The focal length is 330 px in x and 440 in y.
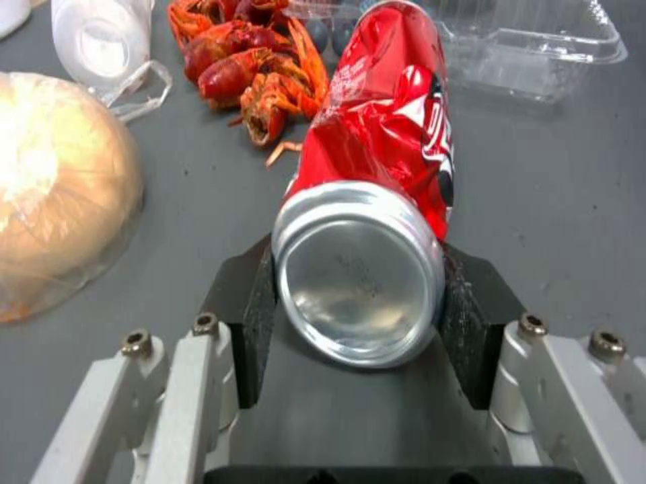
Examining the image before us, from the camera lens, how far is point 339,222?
0.089 metres

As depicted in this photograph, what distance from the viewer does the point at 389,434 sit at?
0.105m

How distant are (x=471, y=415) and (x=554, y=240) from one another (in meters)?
0.077

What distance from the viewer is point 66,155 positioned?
5.08 inches

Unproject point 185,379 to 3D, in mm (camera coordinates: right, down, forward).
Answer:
(-27, 20, 62)

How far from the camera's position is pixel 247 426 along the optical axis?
110 millimetres

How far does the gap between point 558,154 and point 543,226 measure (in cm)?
5.0

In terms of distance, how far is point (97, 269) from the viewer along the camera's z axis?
149 mm

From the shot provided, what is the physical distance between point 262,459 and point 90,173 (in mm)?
116

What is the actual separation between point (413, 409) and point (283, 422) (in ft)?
0.145

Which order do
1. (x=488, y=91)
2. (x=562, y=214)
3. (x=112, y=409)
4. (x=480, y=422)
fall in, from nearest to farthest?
(x=112, y=409) < (x=480, y=422) < (x=562, y=214) < (x=488, y=91)

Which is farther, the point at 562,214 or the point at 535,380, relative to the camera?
the point at 562,214

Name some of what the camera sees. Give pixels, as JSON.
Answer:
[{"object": "crushed red soda can", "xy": [377, 154]}]

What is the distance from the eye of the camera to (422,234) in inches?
3.53

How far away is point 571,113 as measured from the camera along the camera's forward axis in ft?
0.638

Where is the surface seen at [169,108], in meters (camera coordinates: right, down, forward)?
(-0.106, -0.070, 0.224)

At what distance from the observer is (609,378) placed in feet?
0.217

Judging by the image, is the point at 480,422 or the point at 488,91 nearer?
the point at 480,422
